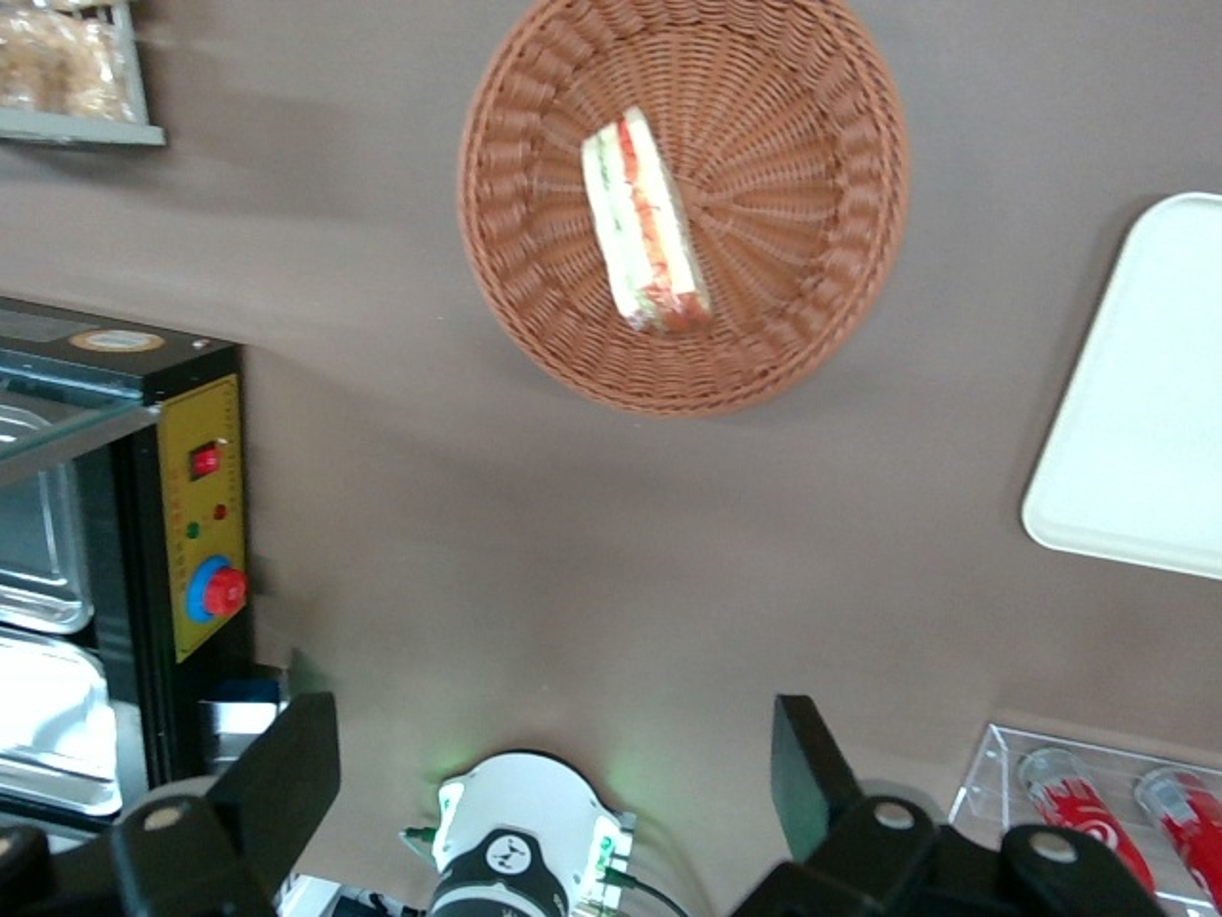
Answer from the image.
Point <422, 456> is 0.0 cm above the work surface.
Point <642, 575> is 0.0 cm above the work surface.
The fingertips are 43.9 cm off the work surface.
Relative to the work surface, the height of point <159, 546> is 11.8 cm.
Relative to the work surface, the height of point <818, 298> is 2.5 cm.
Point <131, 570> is 13.0 cm above the work surface.
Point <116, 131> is 4.8 cm above the work surface.
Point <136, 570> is 12.9 cm above the work surface.
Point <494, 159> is 3.8 cm above the work surface.
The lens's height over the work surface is 56.9 cm.
